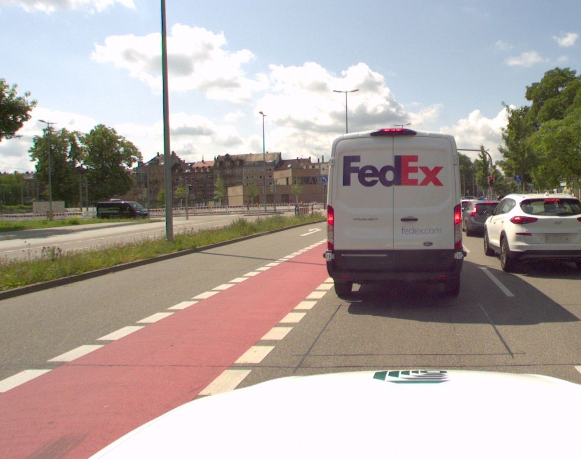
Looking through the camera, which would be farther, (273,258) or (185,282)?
(273,258)

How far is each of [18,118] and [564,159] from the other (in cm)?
3676

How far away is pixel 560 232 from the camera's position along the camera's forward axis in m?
7.89

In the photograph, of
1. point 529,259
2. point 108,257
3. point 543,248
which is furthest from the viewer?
point 108,257

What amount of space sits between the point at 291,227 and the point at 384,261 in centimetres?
1829

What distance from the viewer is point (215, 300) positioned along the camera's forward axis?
7654 mm

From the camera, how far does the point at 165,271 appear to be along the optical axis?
36.1 ft

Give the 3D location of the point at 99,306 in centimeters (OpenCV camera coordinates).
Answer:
(-268, 109, 772)

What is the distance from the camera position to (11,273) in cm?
991

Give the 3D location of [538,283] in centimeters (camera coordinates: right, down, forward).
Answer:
(439, 99, 732)

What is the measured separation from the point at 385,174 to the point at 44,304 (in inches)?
218

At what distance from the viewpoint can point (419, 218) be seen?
240 inches

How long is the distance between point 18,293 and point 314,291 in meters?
4.86

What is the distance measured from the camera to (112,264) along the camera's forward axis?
1142 centimetres

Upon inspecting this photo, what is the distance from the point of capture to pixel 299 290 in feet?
26.3

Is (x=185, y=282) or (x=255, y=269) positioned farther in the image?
(x=255, y=269)

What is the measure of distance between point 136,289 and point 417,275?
519 cm

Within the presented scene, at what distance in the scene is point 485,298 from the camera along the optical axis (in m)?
6.43

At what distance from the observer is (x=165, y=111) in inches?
610

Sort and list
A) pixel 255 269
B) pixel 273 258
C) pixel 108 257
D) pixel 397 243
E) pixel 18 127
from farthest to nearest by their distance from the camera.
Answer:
pixel 18 127 → pixel 273 258 → pixel 108 257 → pixel 255 269 → pixel 397 243

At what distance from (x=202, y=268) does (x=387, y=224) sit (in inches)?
233

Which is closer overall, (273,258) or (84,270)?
(84,270)

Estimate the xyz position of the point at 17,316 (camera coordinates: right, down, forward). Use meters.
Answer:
(-3.49, 1.12, 7.30)
